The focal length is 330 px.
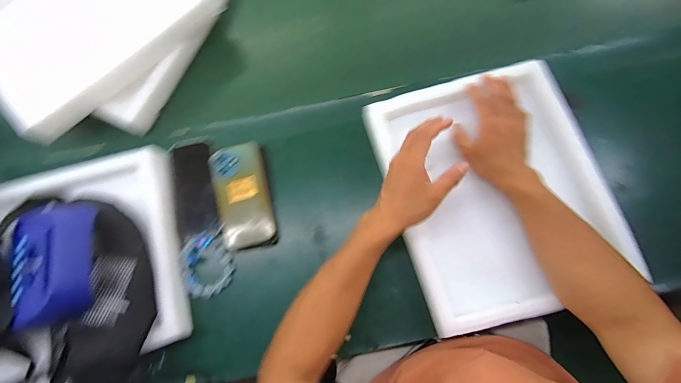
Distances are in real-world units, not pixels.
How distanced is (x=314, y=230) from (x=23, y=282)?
0.396 m

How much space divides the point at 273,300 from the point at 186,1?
1.709 ft

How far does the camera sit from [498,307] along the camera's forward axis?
1.473 feet

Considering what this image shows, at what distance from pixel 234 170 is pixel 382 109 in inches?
9.95

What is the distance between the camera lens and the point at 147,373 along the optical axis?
1.503 ft

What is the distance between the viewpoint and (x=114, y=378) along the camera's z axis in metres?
0.425

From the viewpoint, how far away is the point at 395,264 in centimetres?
50.6

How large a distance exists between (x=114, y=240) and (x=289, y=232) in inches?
9.85

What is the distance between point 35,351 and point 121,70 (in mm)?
423

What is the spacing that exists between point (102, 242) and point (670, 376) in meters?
0.667

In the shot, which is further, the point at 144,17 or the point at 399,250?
the point at 144,17

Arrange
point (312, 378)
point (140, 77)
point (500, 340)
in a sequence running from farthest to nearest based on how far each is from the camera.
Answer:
point (140, 77), point (500, 340), point (312, 378)

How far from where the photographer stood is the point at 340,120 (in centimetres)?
57.7

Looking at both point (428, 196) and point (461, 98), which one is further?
point (461, 98)

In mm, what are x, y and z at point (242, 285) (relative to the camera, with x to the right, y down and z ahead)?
(-149, 142, 506)

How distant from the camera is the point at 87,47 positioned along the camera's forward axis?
0.551 m

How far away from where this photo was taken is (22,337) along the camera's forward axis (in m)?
0.442

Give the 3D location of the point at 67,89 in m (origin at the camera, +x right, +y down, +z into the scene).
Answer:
(-0.427, -0.159, 0.521)

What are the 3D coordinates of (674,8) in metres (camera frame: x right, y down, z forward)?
(0.591, -0.324, 0.589)

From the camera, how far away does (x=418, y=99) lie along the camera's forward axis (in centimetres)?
52.5

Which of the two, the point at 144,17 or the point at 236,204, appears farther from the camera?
the point at 144,17

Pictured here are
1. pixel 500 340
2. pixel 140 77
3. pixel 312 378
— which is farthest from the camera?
pixel 140 77

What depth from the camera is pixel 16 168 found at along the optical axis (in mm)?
562
